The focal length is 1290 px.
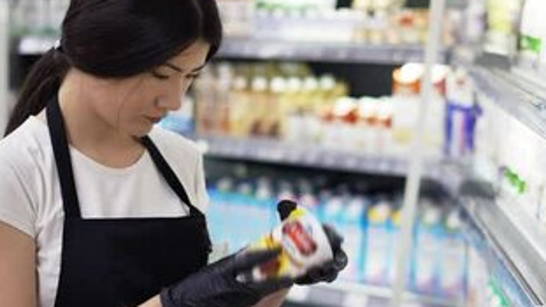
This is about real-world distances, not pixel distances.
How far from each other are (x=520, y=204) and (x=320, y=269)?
902mm

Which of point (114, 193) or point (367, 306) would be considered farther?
point (367, 306)

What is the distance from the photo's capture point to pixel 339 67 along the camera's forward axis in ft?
15.1

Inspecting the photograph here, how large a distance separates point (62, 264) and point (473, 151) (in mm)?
1629

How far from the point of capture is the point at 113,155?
7.03 feet

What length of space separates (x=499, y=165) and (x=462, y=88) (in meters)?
0.70

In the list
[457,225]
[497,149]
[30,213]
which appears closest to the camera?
[30,213]

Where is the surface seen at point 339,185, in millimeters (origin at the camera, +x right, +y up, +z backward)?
(226, -107, -4369)

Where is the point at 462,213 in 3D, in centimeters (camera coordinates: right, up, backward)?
(49, -15, -329)

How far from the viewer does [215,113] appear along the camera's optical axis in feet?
14.3

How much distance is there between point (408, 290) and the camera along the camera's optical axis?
3840mm

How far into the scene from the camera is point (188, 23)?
1.94 meters

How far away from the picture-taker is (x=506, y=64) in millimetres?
2947

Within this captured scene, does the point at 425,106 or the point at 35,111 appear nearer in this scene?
the point at 35,111

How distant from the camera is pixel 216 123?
4359 mm

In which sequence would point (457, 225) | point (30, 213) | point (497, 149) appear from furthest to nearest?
point (457, 225)
point (497, 149)
point (30, 213)

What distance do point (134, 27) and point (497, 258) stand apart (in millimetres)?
983

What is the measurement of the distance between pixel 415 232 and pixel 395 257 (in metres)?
0.10

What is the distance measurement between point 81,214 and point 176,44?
34 centimetres

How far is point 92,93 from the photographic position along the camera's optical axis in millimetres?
2026

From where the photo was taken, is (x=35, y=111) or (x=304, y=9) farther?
(x=304, y=9)

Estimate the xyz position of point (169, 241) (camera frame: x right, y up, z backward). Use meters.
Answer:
(-0.17, -0.14, -2.12)

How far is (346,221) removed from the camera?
4023mm
